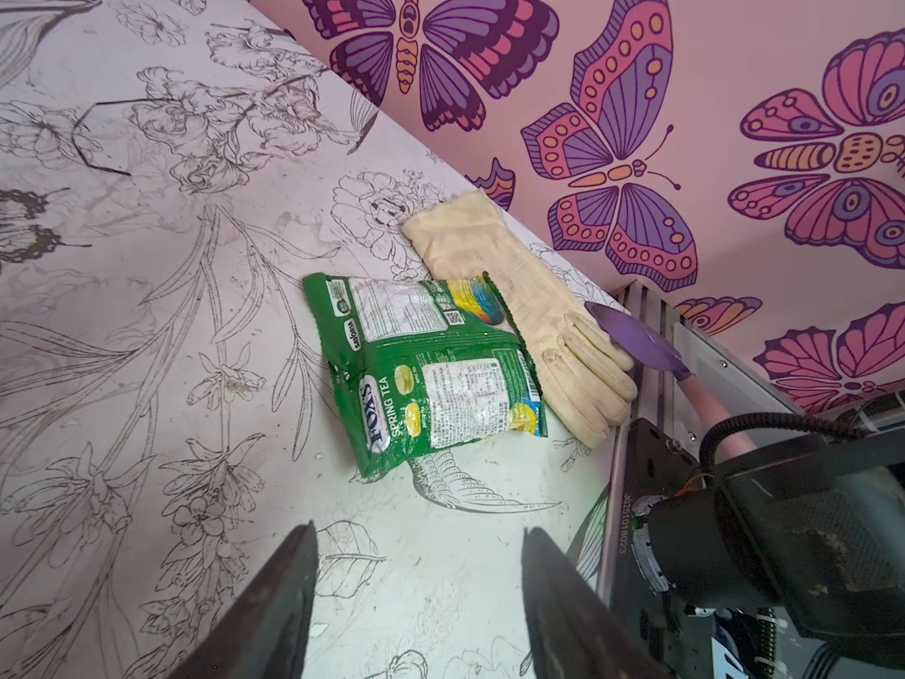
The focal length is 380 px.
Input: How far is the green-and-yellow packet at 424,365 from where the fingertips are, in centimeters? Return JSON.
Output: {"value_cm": 14.4}
